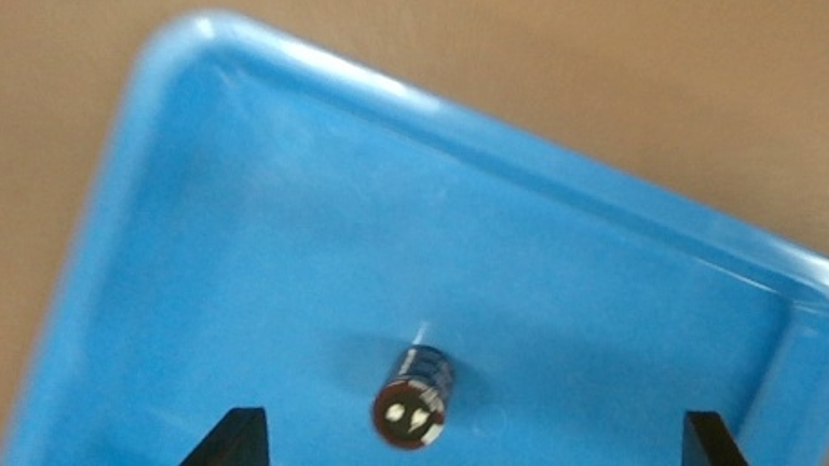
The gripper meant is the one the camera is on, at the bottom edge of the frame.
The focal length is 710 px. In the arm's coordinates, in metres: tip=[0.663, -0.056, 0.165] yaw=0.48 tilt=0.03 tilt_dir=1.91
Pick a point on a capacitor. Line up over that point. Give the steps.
Capacitor: at (410, 407)
Spot straight below the gripper: (495, 299)
Offset right in the image ≈ -0.033 m
Offset up in the image ≈ -0.033 m
Image right, in the arm's axes = (cos(yaw), sin(yaw)) = (cos(0.48), sin(0.48)) = (0.887, 0.462)
Image up, in the arm's axes = (-sin(yaw), cos(yaw)) = (-0.462, 0.887)
Move = offset right · image right + offset up · image up = -0.033 · (0.887, 0.462) + (-0.033) · (-0.462, 0.887) = (-0.014, -0.045) m
Goal = tip + move = (0.663, -0.056) + (-0.014, -0.045) = (0.649, -0.101) m
Distance to move = √((-0.014)² + (-0.045)²) = 0.047 m
Lined up before the move (within 0.02 m)? 0.047 ≥ 0.02, so no
